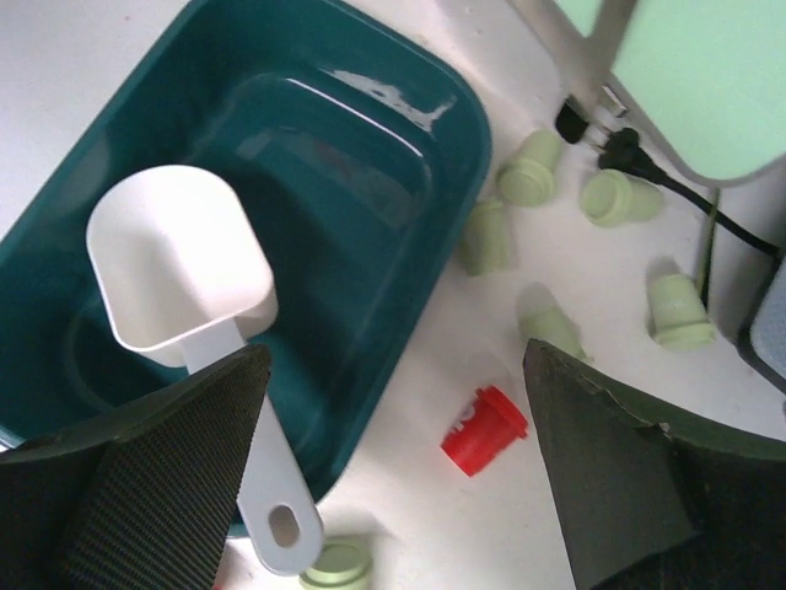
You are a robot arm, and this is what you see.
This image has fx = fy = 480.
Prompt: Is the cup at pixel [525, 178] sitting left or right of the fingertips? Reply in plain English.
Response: The side of the gripper that the cup at pixel [525, 178] is on is the right.

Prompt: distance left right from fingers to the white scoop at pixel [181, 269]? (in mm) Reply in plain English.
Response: The sideways correction needed to align the end effector with the white scoop at pixel [181, 269] is 87 mm left.

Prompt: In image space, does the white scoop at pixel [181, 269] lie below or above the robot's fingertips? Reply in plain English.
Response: In the picture, the white scoop at pixel [181, 269] is above the robot's fingertips.

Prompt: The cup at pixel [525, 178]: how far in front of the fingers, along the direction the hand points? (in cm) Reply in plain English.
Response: The approach depth from the fingertips to the cup at pixel [525, 178] is about 15.6 cm.

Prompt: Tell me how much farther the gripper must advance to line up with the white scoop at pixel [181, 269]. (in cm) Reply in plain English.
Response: Only counting the approach direction, the white scoop at pixel [181, 269] is forward of the fingertip plane by 6.0 cm.

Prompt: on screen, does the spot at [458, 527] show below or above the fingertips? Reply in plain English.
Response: In the 2D image, the spot at [458, 527] is below the fingertips.

